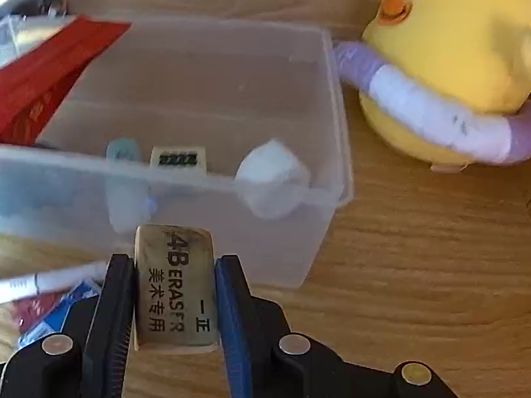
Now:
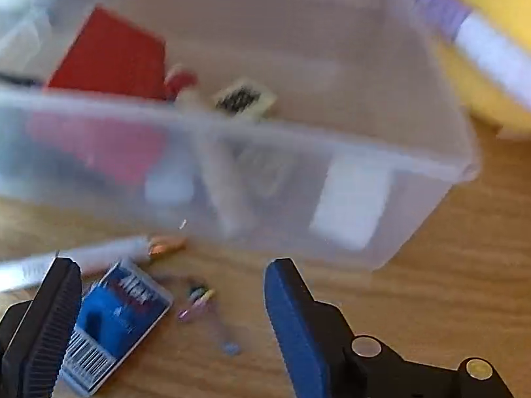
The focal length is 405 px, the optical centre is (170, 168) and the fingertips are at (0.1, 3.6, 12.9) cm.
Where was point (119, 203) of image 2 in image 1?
[86, 237]
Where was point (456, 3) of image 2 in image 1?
[373, 57]
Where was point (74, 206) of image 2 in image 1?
[52, 239]
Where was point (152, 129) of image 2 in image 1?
[111, 180]
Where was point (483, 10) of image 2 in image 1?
[397, 60]
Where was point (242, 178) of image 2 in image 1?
[180, 216]
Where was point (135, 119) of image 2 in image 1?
[98, 172]
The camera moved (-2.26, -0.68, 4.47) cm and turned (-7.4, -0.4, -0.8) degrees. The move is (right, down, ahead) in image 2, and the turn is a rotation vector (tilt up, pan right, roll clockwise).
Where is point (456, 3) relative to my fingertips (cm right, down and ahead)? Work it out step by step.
Match in image 1: (373, 57)
Lens distortion: too large to triangulate
Estimated depth: about 15.0 cm
Right of the camera: about 14.1 cm
Down from the camera: about -8.1 cm
From the fingertips = (right, down, depth) - fingertips = (14.1, -8.1, 15.0) - (0.1, 3.6, 12.9) = (14.0, -11.7, 2.1) cm
Would closing now pinch that exact spot? no
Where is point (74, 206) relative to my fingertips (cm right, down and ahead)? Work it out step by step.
Match in image 1: (52, 239)
Lens distortion: too large to triangulate
Estimated depth: about 17.9 cm
Right of the camera = (x - centre x) * depth / focal length = (74 - 170) * 17.9 / 405 = -4.2 cm
Down from the camera = (y - centre y) * depth / focal length = (206 - 168) * 17.9 / 405 = 1.7 cm
From the fingertips = (right, down, depth) - fingertips = (-4.2, 1.7, 17.9) - (0.1, 3.6, 12.9) = (-4.3, -1.9, 5.0) cm
Would closing now pinch that exact spot? no
